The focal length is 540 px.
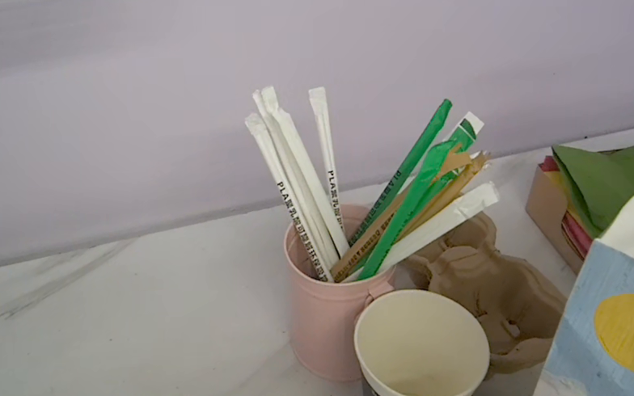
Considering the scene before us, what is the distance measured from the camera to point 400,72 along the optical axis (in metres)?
0.65

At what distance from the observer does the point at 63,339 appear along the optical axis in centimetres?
51.7

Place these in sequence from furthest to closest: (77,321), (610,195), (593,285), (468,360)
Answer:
(610,195)
(77,321)
(468,360)
(593,285)

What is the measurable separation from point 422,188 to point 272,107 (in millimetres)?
139

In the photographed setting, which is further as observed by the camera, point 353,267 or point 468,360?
point 353,267

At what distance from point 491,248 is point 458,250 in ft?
0.10

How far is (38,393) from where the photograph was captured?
0.47m

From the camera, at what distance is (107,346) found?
510 millimetres

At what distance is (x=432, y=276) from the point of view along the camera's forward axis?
0.51 metres

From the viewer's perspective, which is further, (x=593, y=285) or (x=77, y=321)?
(x=77, y=321)

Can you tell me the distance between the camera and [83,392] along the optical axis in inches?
18.67

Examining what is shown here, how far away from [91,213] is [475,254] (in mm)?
432

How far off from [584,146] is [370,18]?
35.4 centimetres

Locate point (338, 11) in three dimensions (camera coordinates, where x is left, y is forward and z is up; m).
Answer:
(-0.020, 0.585, 0.185)

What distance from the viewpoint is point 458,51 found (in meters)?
0.66

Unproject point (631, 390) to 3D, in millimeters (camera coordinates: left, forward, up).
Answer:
(-121, 224, -70)

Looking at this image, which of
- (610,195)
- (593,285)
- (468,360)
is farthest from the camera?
(610,195)

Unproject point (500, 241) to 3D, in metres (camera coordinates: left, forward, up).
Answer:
(-0.195, 0.610, -0.044)

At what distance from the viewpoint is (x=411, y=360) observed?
438mm

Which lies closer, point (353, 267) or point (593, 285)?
point (593, 285)

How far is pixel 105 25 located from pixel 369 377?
394mm

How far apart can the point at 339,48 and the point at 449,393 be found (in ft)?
1.17

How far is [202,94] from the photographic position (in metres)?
0.59
